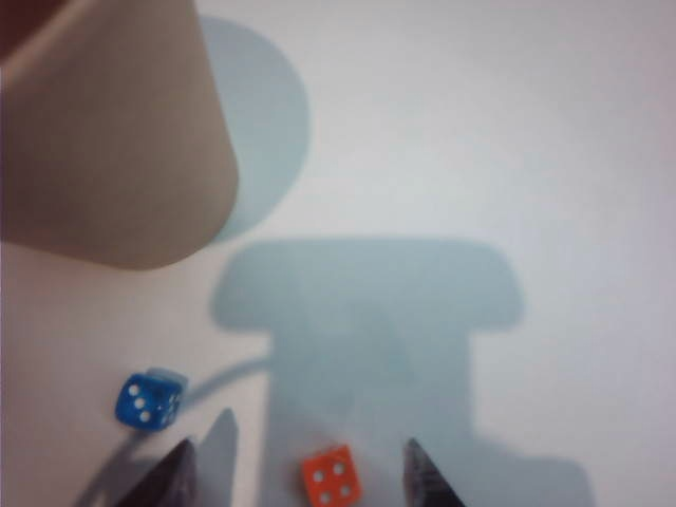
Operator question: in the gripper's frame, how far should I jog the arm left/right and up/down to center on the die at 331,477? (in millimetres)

Shift 6 mm to the right and 24 mm down.

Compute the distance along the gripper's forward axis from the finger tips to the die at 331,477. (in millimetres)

About 8 mm, forward only.

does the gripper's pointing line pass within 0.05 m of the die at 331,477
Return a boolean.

true

